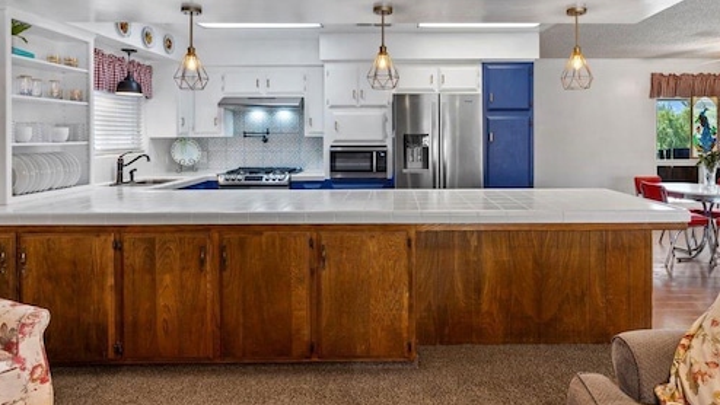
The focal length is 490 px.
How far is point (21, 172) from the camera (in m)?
3.156
